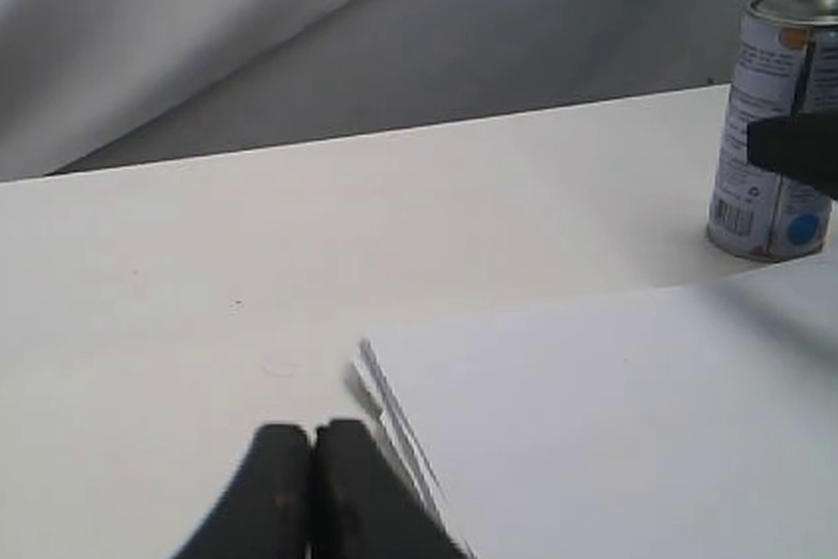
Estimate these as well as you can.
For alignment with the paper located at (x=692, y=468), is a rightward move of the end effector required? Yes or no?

yes

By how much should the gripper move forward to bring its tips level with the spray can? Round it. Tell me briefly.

Close to 15 inches.

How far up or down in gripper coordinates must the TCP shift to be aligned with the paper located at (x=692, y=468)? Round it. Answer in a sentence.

Go 5 inches down.

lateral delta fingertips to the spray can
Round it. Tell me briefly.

Should be 9 inches to the right.

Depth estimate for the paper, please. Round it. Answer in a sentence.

Its depth is about 15 inches.

